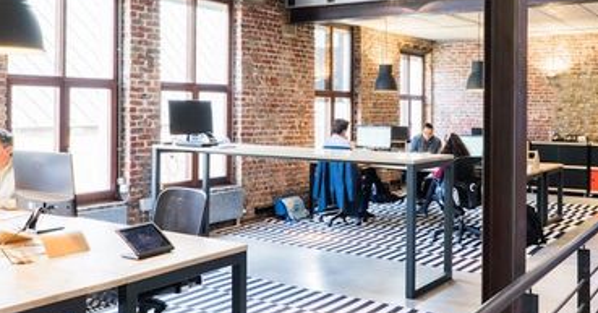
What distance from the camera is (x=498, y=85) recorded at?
2313 mm

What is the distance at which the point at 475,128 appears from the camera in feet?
36.2

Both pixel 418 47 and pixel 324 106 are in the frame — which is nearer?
pixel 324 106

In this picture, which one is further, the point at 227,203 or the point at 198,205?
the point at 227,203

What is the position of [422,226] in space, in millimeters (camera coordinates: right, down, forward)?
(1480, 831, 7720)

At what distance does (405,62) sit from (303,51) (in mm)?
3596

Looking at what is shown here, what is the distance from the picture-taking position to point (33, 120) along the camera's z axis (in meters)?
5.98

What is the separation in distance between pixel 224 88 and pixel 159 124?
1205 millimetres

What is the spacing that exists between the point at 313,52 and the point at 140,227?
6246 millimetres

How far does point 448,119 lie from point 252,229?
6004 millimetres

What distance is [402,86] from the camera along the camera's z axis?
11876mm

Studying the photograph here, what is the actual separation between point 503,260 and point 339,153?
11.1 feet

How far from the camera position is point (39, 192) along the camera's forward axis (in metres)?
3.79

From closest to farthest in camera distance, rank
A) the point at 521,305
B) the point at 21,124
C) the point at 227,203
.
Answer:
the point at 521,305, the point at 21,124, the point at 227,203

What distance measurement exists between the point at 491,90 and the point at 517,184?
0.36 meters

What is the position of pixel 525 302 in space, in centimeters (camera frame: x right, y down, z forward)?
(70, 45, 199)

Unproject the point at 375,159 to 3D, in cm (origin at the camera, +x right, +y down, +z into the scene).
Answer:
(63, 2, 532)

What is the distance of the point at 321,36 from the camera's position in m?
9.65

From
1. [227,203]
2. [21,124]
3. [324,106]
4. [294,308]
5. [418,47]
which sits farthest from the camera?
[418,47]

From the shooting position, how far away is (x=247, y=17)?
792 centimetres

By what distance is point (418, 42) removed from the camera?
11.9m

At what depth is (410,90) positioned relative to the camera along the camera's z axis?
12149 mm

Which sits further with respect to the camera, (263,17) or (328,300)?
(263,17)
